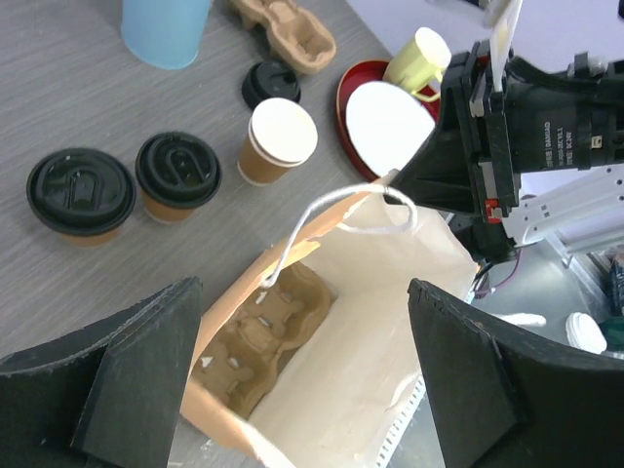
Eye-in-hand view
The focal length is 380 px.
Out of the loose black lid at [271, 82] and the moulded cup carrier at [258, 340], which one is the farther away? loose black lid
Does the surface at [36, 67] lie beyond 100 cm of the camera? No
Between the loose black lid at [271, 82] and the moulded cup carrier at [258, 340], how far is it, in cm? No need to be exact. 38
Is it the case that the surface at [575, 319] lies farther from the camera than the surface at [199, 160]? Yes
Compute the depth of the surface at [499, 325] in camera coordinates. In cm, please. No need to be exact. 9
